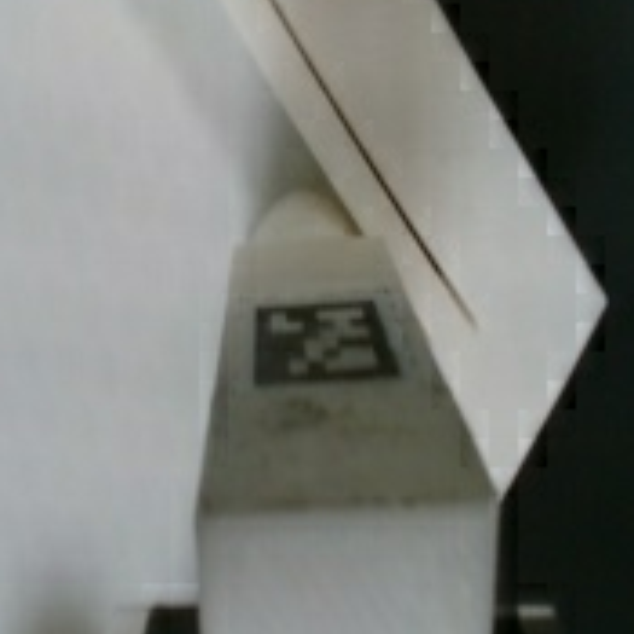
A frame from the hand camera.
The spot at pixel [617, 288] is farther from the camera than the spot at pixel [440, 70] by 40 millimeters.
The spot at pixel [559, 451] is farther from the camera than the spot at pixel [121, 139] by 25 millimeters.
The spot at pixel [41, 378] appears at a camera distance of 141 millimeters.
